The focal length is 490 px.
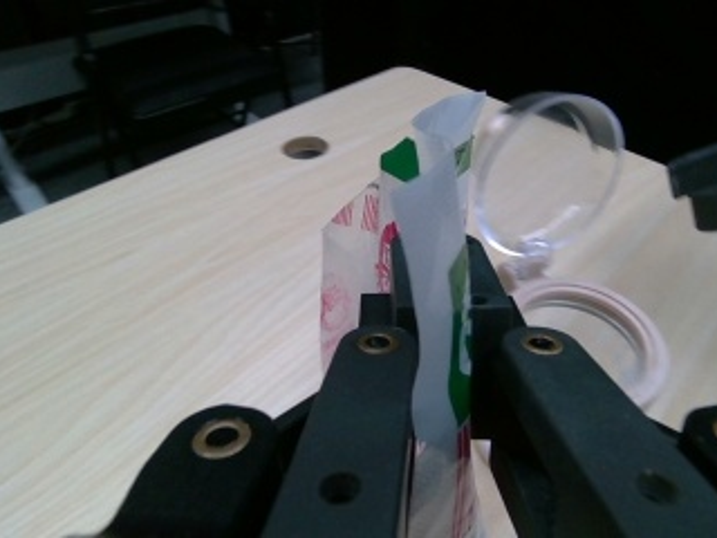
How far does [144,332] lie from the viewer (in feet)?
1.156

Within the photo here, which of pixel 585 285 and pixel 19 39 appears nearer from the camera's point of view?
pixel 585 285

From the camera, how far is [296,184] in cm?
48.0

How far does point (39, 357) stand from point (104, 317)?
45mm

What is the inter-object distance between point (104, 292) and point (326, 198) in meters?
0.199

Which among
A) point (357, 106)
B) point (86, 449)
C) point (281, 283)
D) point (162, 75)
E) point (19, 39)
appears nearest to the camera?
point (86, 449)

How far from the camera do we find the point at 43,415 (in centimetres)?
30.8

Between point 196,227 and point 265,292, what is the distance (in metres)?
0.107

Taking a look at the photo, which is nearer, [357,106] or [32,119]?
[357,106]

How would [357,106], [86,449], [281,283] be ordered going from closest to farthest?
[86,449], [281,283], [357,106]

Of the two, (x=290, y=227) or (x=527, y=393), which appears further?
(x=290, y=227)

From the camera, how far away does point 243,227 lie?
434 mm

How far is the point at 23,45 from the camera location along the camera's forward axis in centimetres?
144.1

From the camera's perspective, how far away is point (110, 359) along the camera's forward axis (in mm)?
336

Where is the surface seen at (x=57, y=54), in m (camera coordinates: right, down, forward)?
(-0.865, -0.618, 1.471)

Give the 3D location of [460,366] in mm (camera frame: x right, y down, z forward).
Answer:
(16, 15, 74)

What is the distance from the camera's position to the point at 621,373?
312 mm

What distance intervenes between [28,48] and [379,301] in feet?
5.777

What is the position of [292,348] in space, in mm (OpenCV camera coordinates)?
(-44, 54, 338)

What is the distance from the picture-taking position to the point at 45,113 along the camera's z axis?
70.62 inches

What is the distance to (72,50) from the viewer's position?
1.489m

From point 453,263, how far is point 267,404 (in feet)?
0.843

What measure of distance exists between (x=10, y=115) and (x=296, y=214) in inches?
65.96
